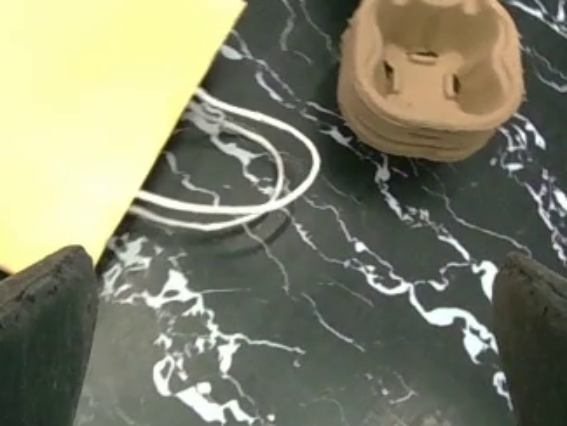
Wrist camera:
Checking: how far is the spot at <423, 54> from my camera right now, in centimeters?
51.0
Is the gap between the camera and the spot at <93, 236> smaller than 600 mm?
Yes.
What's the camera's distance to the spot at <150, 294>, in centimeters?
46.4
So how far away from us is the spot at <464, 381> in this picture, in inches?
19.2
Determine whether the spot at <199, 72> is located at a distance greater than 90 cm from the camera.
No.
